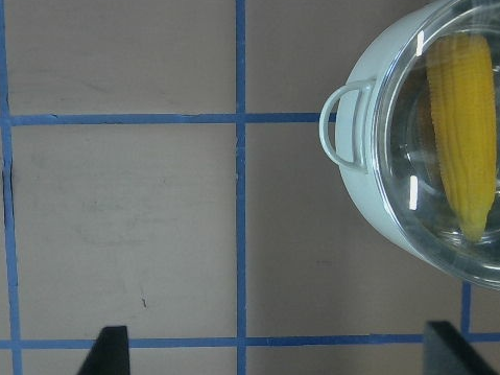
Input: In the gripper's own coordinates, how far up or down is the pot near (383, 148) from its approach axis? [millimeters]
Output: 45 mm up
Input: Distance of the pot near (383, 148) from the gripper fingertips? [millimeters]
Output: 233 mm
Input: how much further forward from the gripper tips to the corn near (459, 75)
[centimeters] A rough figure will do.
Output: 25 cm
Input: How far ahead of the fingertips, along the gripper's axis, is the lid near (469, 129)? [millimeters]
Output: 251 mm
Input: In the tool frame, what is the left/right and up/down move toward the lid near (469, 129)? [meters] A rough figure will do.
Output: 0.18 m to the right, then 0.06 m up
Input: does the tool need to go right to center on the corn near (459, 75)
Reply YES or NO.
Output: YES
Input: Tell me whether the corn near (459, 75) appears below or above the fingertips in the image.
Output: above
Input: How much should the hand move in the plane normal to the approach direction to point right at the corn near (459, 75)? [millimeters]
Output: 174 mm to the right, then 103 mm up
